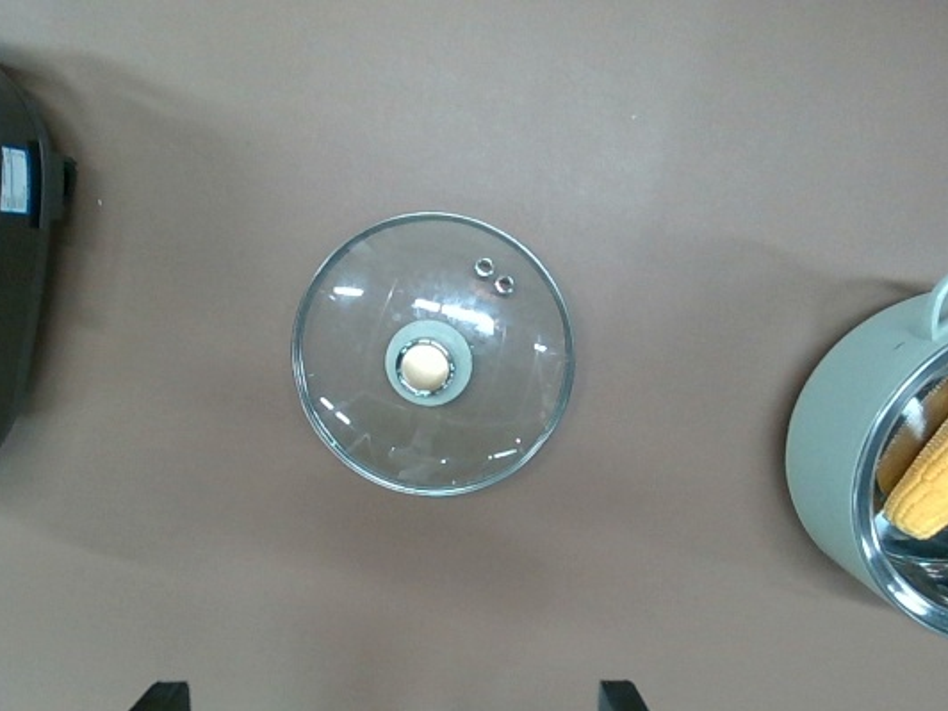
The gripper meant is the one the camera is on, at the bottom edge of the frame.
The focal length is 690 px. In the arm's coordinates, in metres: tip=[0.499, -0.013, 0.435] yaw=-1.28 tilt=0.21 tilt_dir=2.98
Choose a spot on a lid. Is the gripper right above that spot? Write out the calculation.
Lid: pixel (433, 378)
Spot straight below the gripper: (474, 367)
Gap right in the picture ≈ -0.030 m
Gap up in the picture ≈ 0.001 m
Picture right, in the arm's axes = (cos(yaw), sin(yaw)) = (cos(-1.28), sin(-1.28)) = (0.287, -0.958)
Picture up, in the arm's axes = (-sin(yaw), cos(yaw)) = (0.958, 0.287)
Move = gap right × picture right + gap up × picture up = -0.030 × (0.287, -0.958) + 0.001 × (0.958, 0.287) = (-0.008, 0.029) m
Target = tip + move = (0.499, -0.013) + (-0.008, 0.029) = (0.491, 0.016) m
Distance to move = √((-0.008)² + 0.029²) = 0.030 m
Lined up (within 0.02 m)? 0.030 ≥ 0.02, so no
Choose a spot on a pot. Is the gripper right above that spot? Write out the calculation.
Pot: pixel (836, 473)
Spot straight below the gripper: (474, 367)
Gap right in the picture ≈ 0.259 m
Gap up in the picture ≈ -0.058 m
Picture right, in the arm's axes = (cos(yaw), sin(yaw)) = (cos(-1.28), sin(-1.28)) = (0.287, -0.958)
Picture up, in the arm's axes = (-sin(yaw), cos(yaw)) = (0.958, 0.287)
Move = gap right × picture right + gap up × picture up = 0.259 × (0.287, -0.958) + (-0.058) × (0.958, 0.287) = (0.019, -0.265) m
Target = tip + move = (0.499, -0.013) + (0.019, -0.265) = (0.518, -0.278) m
Distance to move = √(0.019² + (-0.265)²) = 0.266 m
Lined up (within 0.02 m)? 0.266 ≥ 0.02, so no
